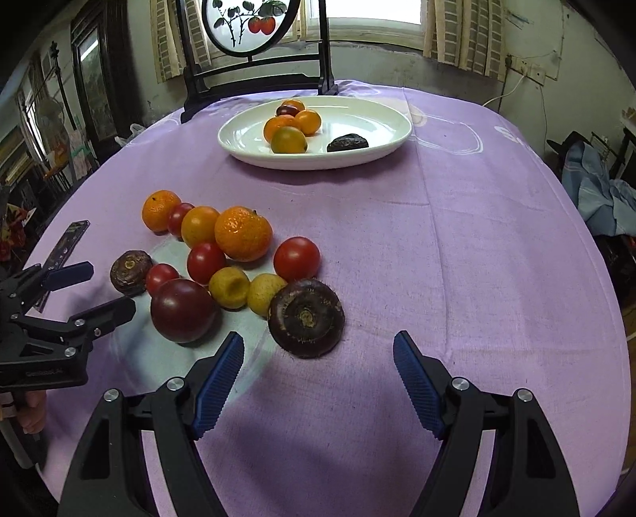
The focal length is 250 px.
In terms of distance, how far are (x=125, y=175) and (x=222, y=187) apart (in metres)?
0.25

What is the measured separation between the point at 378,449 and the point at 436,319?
0.09m

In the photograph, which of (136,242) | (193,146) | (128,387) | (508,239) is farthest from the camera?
(193,146)

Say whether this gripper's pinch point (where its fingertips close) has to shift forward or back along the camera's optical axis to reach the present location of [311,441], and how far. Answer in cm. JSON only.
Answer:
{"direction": "back", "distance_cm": 2.4}

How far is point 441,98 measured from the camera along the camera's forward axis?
41.0cm

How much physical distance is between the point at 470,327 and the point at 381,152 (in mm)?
179

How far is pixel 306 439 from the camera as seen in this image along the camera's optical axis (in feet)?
0.35

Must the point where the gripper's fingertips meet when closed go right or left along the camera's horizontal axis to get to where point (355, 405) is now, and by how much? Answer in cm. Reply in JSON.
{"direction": "right", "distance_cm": 1.8}

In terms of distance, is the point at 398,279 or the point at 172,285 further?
the point at 398,279

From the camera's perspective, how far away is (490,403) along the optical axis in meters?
0.06

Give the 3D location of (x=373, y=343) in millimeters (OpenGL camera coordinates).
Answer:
(32, -43, -137)

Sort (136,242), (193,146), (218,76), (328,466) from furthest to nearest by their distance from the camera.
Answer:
(218,76), (193,146), (136,242), (328,466)

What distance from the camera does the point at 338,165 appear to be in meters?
0.22

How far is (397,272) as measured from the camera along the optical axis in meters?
0.17

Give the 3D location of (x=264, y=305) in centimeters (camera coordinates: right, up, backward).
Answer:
(-3.1, -2.0, -13.6)

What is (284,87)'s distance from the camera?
0.42 metres

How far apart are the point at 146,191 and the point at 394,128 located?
34.9 centimetres

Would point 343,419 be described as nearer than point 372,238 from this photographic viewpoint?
Yes

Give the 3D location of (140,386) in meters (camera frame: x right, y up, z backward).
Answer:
(-0.121, -0.078, -0.119)

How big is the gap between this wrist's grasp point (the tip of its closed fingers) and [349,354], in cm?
2.0

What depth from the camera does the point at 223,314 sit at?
0.503 ft

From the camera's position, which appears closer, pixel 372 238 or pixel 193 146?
pixel 372 238

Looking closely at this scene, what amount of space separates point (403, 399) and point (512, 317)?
0.10 metres

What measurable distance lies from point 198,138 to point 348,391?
0.43 metres

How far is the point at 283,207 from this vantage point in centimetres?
21.3

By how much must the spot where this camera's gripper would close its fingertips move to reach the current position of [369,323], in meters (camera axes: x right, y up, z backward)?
(0.030, 0.005, -0.016)

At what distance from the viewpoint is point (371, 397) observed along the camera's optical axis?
0.388ft
